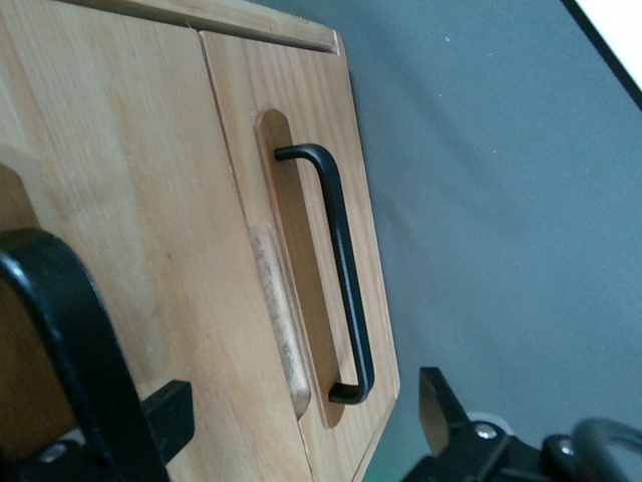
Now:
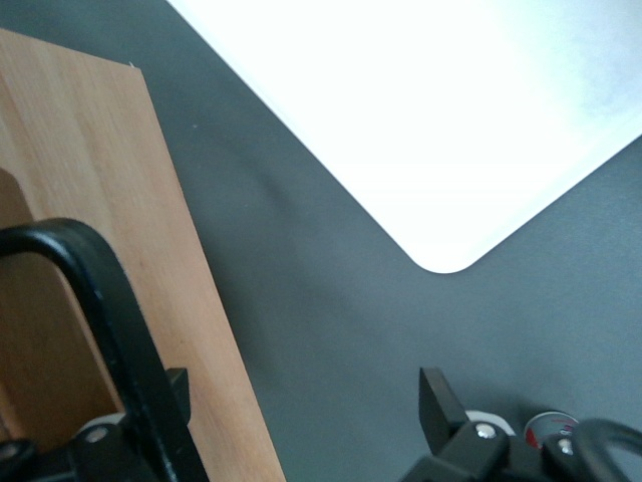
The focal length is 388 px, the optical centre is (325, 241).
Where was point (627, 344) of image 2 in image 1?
out of view
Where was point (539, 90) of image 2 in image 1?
out of view
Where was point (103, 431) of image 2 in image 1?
on the gripper
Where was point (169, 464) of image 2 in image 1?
on the gripper
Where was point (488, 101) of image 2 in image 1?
out of view
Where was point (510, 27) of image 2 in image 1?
out of view
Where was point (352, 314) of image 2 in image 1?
[611, 311]
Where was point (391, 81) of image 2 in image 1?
out of view
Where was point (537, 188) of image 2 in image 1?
out of view
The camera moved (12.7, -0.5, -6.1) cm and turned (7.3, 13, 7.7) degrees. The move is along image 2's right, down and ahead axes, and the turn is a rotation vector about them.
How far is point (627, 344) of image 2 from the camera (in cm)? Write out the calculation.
Same point in image 1: out of view, so can't triangulate
Depth: about 33.6 cm
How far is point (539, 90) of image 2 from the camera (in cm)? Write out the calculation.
Same point in image 1: out of view, so can't triangulate
Depth: about 29.7 cm
